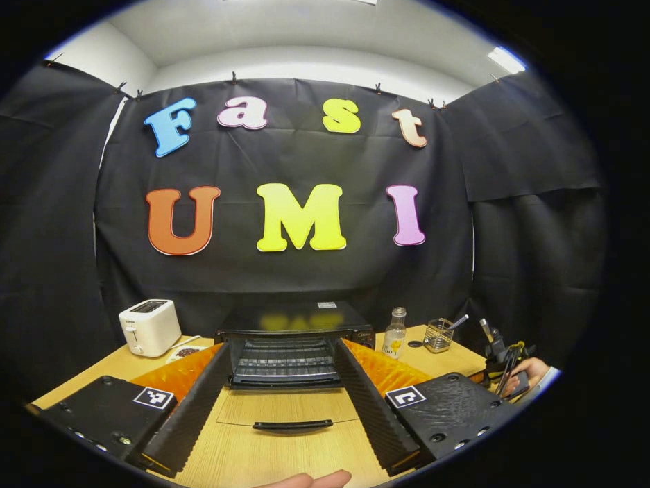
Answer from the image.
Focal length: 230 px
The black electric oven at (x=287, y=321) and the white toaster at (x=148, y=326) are 381 millimetres apart.
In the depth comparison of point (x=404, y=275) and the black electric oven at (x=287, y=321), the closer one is the black electric oven at (x=287, y=321).
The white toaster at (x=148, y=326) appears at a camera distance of 404 millimetres.
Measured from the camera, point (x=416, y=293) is 858 millimetres away.
